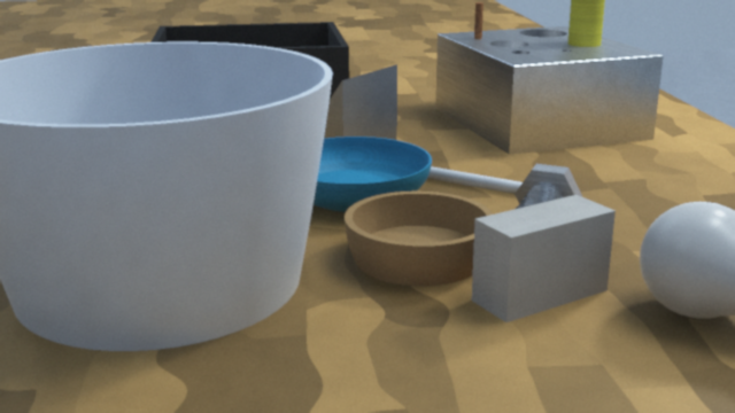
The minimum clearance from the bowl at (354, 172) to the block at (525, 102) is 9 centimeters.
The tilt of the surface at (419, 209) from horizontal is 80°.
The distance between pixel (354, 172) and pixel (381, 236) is 11 centimeters.
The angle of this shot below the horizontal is 21°.
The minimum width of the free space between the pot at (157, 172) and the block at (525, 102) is 20 centimeters.
